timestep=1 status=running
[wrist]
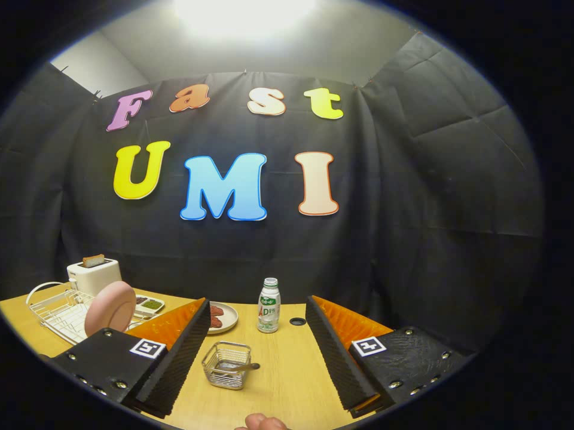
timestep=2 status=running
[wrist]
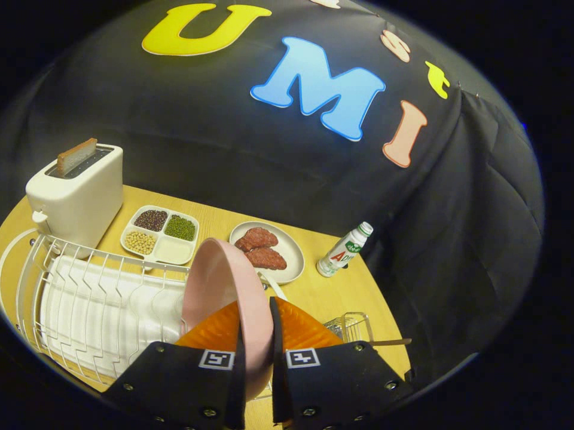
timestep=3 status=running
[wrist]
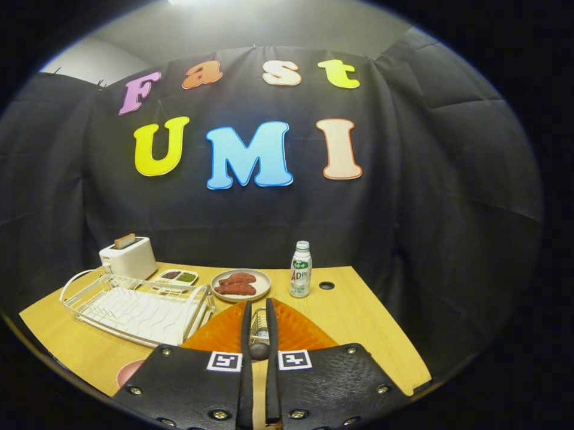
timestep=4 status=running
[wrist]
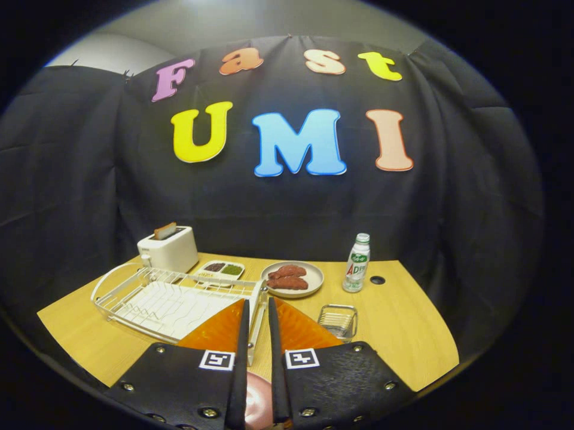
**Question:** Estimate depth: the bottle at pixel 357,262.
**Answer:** 483 millimeters

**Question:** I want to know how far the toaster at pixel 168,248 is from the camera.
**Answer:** 522 millimeters

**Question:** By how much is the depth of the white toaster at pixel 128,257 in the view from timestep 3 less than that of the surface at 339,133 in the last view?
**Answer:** 185 millimeters

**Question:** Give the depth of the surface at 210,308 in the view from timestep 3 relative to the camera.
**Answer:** 451 millimeters

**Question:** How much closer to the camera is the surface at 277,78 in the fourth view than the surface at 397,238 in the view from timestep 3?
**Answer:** 151 millimeters

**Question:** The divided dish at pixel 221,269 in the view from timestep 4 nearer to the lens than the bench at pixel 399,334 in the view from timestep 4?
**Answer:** no

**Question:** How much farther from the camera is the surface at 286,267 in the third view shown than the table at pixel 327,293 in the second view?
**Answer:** 318 millimeters

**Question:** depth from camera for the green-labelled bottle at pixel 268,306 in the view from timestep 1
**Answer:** 449 millimeters

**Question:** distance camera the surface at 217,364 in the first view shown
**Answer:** 281 millimeters

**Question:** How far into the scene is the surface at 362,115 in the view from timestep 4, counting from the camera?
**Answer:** 640 millimeters

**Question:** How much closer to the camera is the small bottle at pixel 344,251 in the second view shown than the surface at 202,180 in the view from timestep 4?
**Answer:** 290 millimeters

